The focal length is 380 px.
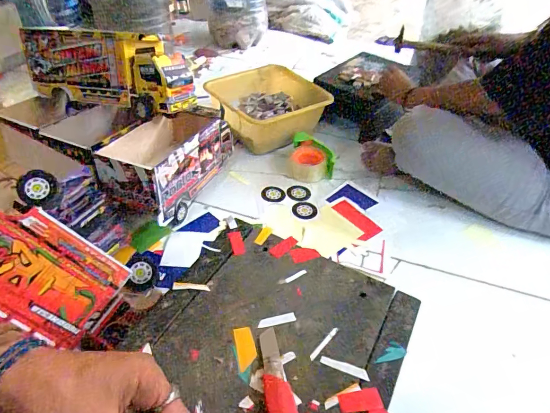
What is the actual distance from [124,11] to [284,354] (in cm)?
145.5

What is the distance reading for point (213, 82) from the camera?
1.066 meters

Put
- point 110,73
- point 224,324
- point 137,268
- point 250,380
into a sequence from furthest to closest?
point 110,73, point 137,268, point 224,324, point 250,380

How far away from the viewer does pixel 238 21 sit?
56.51 inches

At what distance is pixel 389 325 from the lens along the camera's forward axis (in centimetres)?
43.8

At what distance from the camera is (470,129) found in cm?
80.4

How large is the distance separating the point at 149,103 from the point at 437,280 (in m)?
0.661

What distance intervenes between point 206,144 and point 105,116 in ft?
0.704

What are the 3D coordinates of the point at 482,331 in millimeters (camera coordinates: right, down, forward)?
(360, 217, 668)

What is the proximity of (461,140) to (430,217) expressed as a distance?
0.576 ft

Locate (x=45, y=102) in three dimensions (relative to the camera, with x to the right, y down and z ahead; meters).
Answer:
(-0.515, -0.233, 0.845)

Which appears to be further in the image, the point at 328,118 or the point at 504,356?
the point at 328,118

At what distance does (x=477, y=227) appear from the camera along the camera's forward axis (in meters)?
0.807

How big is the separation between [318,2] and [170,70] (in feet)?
3.430

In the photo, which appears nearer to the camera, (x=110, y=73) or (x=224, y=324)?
(x=224, y=324)

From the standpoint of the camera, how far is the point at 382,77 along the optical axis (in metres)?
1.006

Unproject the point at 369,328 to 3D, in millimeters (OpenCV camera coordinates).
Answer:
(107, 138, 432)

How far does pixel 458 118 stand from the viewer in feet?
2.656

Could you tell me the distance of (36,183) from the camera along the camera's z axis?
0.512 metres

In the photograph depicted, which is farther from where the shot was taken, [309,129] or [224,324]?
[309,129]

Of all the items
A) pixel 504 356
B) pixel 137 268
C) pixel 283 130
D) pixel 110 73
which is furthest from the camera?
pixel 283 130

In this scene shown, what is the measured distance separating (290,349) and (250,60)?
1.347 m

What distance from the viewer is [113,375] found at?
248mm
